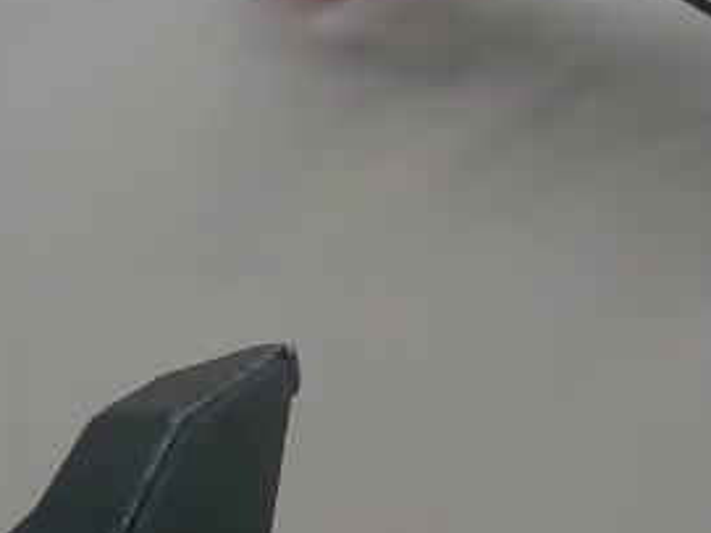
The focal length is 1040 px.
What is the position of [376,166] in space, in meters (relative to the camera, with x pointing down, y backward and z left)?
(-0.034, -0.355, -0.008)

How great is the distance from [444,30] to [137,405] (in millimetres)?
347

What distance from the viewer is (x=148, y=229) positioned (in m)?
0.344

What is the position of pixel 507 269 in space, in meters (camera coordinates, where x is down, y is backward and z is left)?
(0.001, -0.315, -0.047)

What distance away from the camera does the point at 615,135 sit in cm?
35.5

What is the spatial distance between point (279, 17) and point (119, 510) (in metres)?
0.374

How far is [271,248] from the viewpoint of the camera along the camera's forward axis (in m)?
0.332

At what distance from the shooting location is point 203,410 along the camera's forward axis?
81 mm

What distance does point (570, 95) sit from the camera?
0.372m

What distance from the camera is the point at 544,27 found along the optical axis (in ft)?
1.326

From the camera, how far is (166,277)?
0.327 meters

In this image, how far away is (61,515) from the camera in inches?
2.77

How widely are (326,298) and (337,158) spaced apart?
65 mm

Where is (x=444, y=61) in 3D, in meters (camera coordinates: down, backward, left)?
(-0.077, -0.394, -0.034)

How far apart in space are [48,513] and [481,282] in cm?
24.9

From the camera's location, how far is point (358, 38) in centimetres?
41.0
